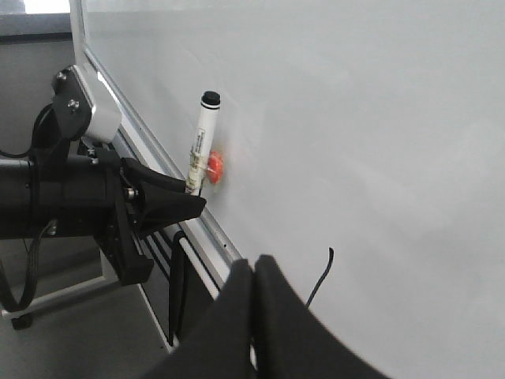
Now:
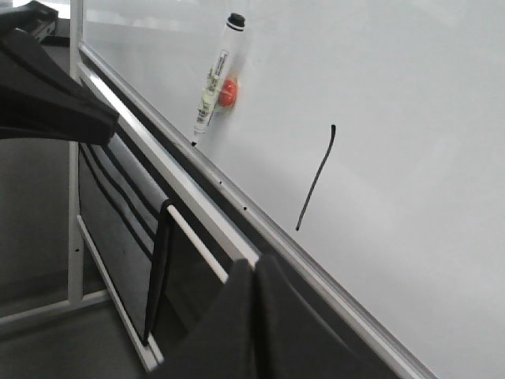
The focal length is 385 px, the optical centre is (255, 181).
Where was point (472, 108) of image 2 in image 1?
[477, 303]
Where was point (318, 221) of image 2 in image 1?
hidden
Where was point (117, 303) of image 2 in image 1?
[144, 298]
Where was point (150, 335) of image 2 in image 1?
[175, 338]
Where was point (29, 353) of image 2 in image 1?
[72, 324]
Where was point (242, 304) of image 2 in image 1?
on the gripper
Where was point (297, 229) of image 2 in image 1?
hidden
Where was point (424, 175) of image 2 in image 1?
[425, 342]
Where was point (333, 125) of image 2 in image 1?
[330, 248]
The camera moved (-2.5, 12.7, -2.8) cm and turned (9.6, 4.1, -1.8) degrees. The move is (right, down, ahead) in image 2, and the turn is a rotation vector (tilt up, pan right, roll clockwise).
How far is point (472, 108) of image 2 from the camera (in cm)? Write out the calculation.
In image 1: (477, 303)
Lens distortion: small
Corrected for the turn = (477, 303) rotated by (-9.6, -4.1, 1.8) degrees = (451, 379)
Parallax in y = 379 - 108 = 271 px
Pixels from centre = 379 - 181 = 198 px
Depth = (focal length * move down - pixels from centre * move ahead) / parallax = (385 * 12.7 - 198 * (-2.8)) / 271 = (4889.5 - (-554.4)) / 271 = 5443.9 / 271 = 20.1 cm
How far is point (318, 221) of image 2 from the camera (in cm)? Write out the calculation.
In image 1: hidden, so can't triangulate
Depth: about 29.8 cm
